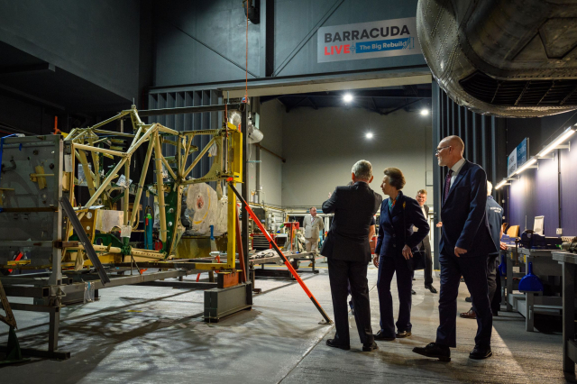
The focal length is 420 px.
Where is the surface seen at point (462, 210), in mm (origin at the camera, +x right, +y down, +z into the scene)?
(1426, 152, 3414)

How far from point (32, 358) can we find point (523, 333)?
459 cm

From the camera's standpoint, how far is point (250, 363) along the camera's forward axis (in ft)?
10.6

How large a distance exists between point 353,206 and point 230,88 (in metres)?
8.84

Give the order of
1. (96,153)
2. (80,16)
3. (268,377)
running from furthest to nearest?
(80,16) > (96,153) > (268,377)

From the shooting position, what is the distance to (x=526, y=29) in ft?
7.52

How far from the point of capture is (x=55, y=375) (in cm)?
295

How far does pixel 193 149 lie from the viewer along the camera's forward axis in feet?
21.7

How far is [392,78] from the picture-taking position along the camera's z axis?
10.8 metres

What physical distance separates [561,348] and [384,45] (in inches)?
330

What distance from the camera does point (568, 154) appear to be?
5598 millimetres

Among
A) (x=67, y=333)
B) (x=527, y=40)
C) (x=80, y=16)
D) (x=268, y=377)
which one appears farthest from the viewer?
(x=80, y=16)

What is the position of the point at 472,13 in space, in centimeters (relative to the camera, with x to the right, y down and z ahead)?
(112, -108, 252)

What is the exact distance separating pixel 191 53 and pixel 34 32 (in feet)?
14.3

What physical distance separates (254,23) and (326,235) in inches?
362

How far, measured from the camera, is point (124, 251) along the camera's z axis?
200 inches

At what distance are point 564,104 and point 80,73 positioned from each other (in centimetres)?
969

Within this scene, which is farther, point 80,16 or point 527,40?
point 80,16

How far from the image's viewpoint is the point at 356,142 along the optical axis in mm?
23109

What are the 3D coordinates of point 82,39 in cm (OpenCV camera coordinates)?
(-479, -355, 966)

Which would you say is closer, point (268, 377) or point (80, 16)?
point (268, 377)

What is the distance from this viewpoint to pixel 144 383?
9.16ft

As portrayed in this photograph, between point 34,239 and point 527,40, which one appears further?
point 34,239
